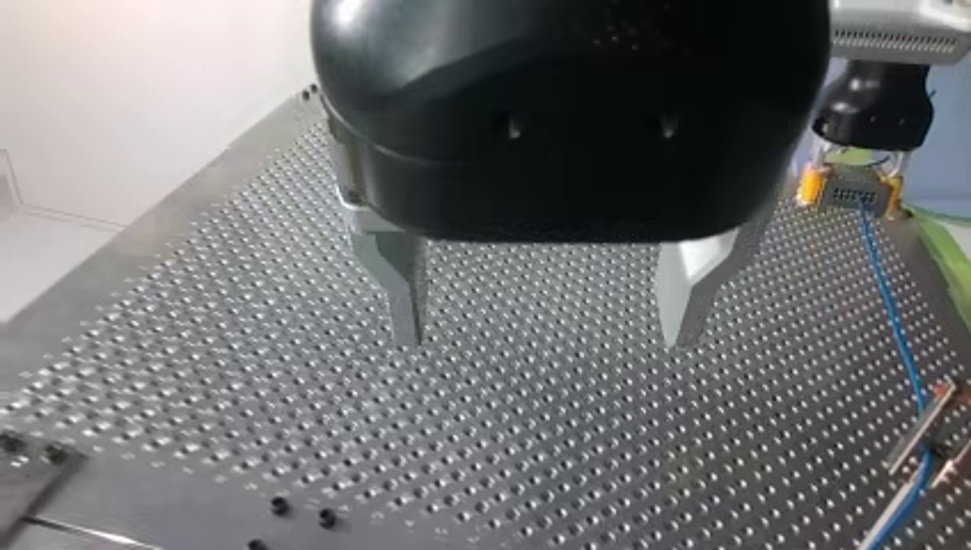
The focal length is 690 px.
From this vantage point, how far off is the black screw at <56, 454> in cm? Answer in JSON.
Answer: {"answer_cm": 42.1}
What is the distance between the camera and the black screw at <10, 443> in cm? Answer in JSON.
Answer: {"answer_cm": 42.1}
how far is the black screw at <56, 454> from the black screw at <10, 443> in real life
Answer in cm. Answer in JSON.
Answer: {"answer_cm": 2.9}
